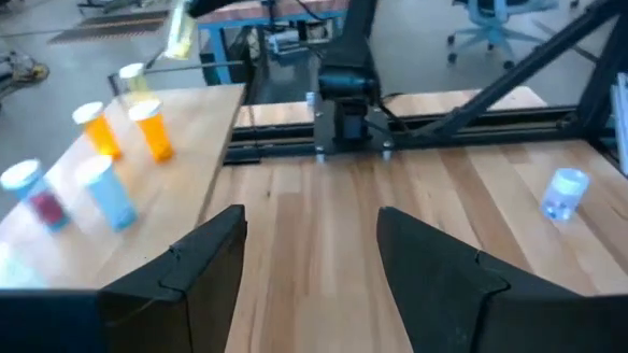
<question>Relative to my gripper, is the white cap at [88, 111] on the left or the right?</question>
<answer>Easy: left.</answer>
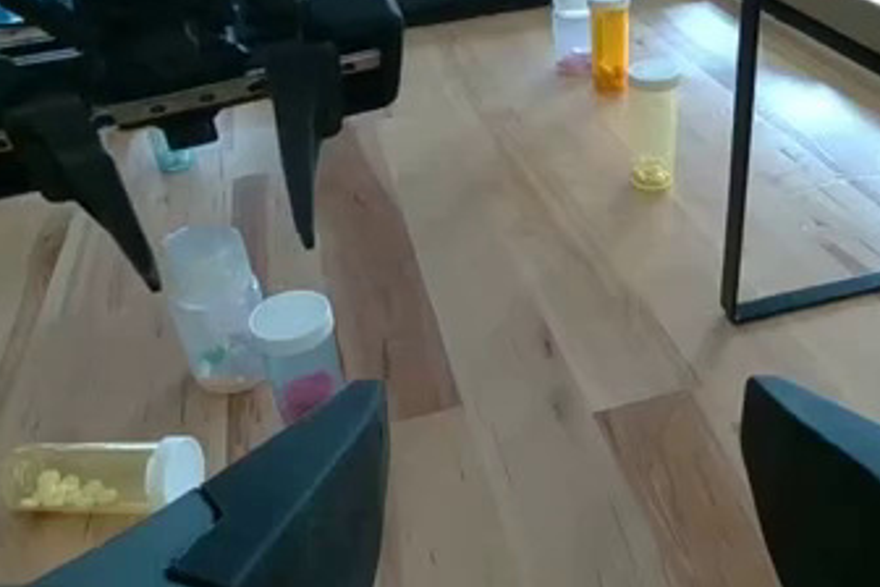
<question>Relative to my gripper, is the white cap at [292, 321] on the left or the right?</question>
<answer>Easy: left.</answer>
